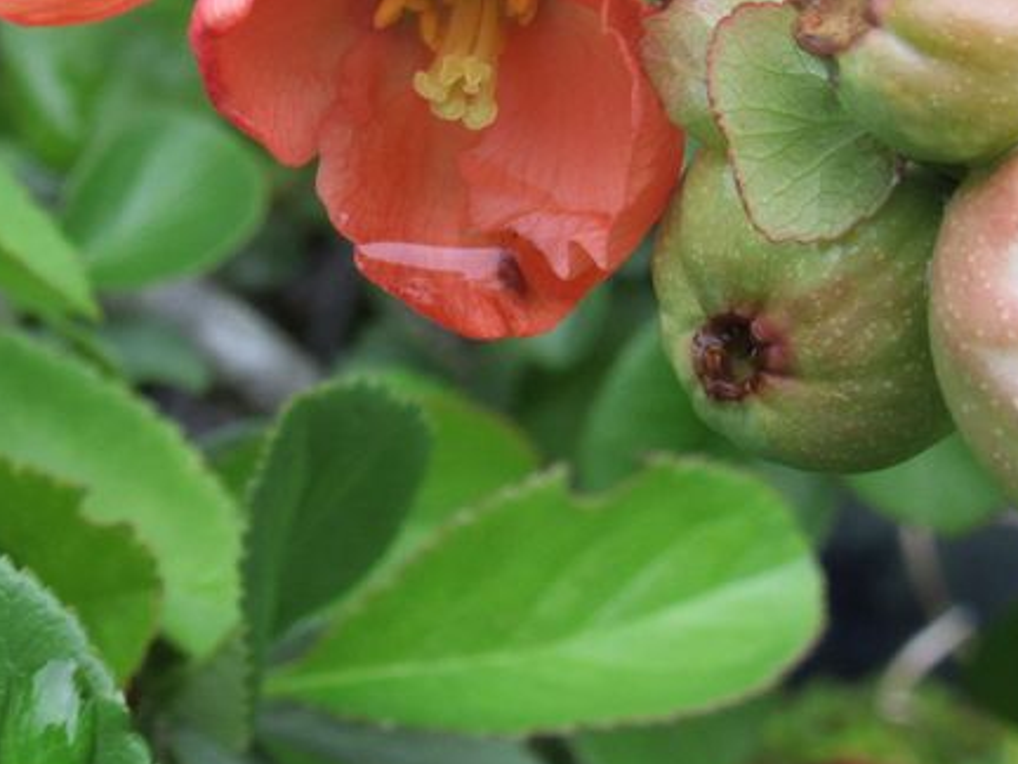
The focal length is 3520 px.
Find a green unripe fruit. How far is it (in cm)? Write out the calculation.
Pixel: (802, 328)
Edges: (665, 218), (941, 439)
Size in the image = √((941 - 665)² + (439 - 218)²) = 354 px
Actual size ≈ 2.4 cm
Distance from the camera = focal length × actual size / size in the image = 3520 × 2.4 / 354 = 23.9 cm
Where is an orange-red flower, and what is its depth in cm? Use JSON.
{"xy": [451, 81], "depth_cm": 26.0}
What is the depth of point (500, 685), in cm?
32.1
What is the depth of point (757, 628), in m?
0.328
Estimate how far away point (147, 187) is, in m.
0.387
